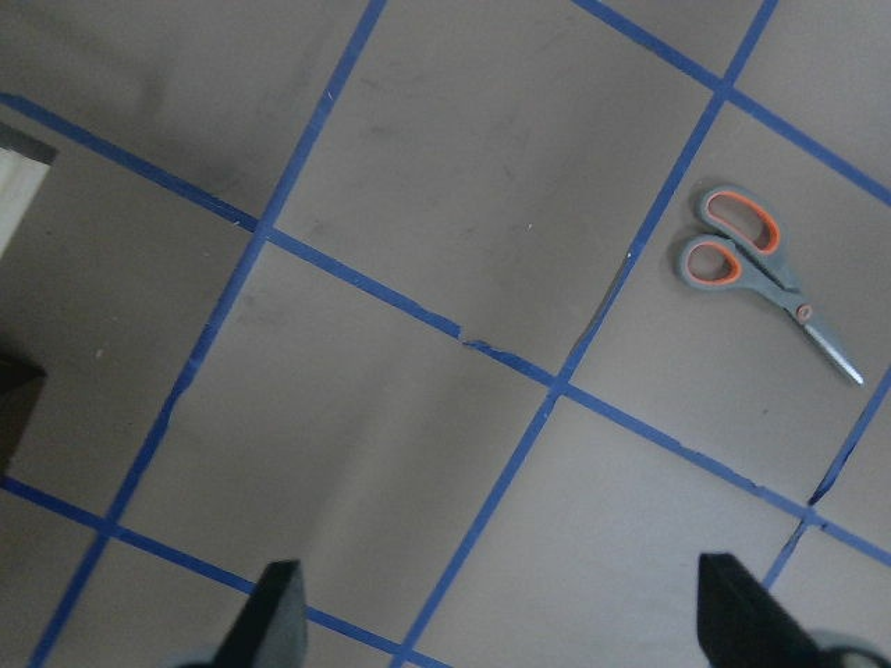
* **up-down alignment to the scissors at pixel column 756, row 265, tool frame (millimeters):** 80 up
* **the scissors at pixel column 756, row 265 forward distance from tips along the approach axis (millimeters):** 326
